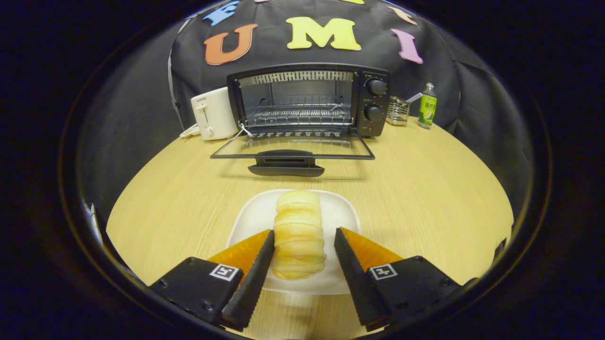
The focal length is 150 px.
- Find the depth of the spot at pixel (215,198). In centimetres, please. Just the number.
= 19.2
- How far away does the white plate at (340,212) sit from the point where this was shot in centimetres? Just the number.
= 17.0
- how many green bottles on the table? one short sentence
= There is one green bottle on the table.
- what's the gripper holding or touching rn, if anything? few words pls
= Nothing clearly gripped; jaws open around the bread
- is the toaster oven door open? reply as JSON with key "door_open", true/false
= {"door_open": true}
